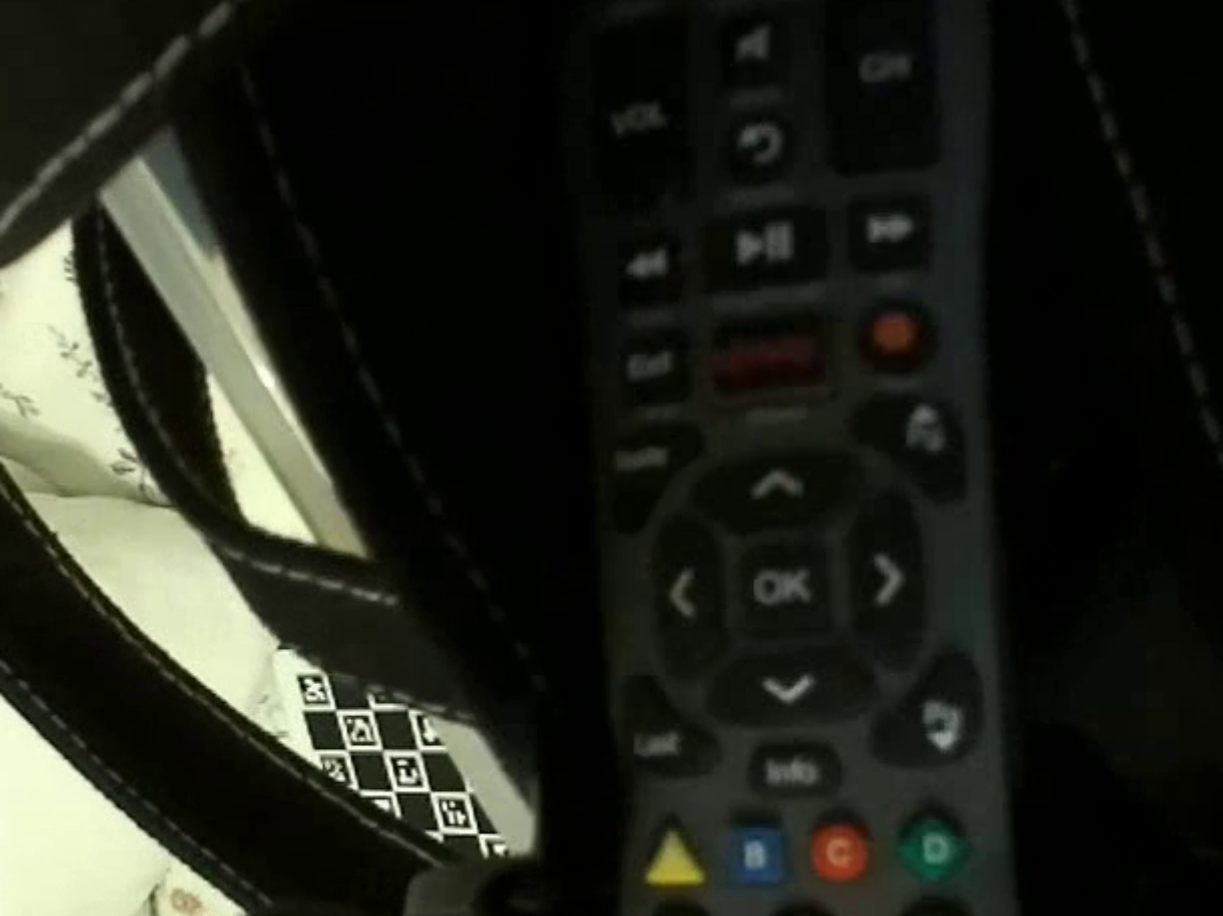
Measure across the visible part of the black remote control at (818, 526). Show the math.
Physical span ≈ 3.8 cm
Opposite edges: (604, 539), (993, 517)
Span in the image = √((993 - 604)² + (539 - 517)²) = 390 px
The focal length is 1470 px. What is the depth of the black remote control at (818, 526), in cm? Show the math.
Distance from the camera = focal length × physical span / span in the image = 1470 × 3.8 / 390 = 14.3 cm
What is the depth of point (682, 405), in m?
0.148
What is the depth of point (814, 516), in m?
0.144
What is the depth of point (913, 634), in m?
0.144
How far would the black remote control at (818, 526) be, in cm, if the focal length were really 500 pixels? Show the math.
Distance from the camera = focal length × physical span / span in the image = 500 × 3.8 / 390 = 4.9 cm
